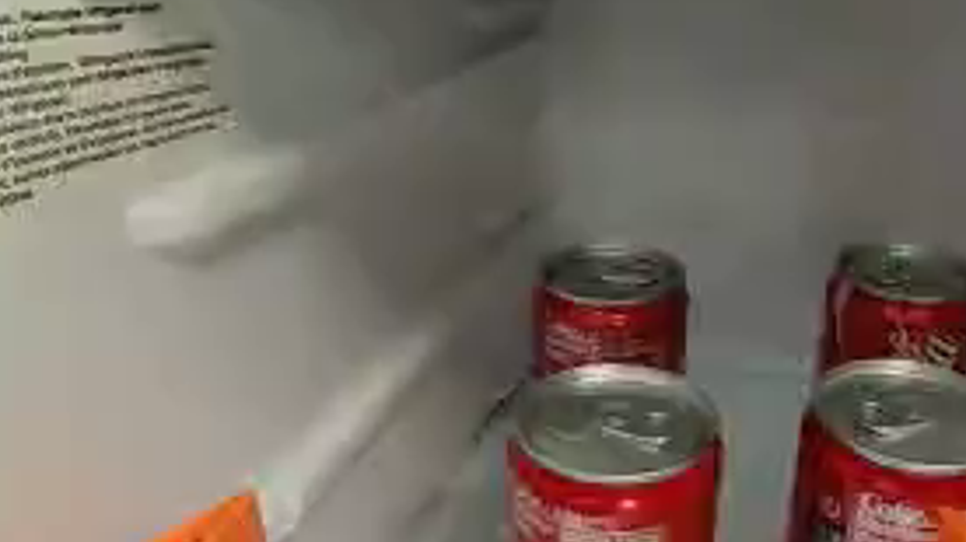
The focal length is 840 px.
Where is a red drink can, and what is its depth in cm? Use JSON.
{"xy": [610, 298], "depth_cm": 29.2}
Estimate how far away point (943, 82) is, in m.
0.38
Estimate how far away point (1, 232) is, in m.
0.14
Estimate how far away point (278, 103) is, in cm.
21.1
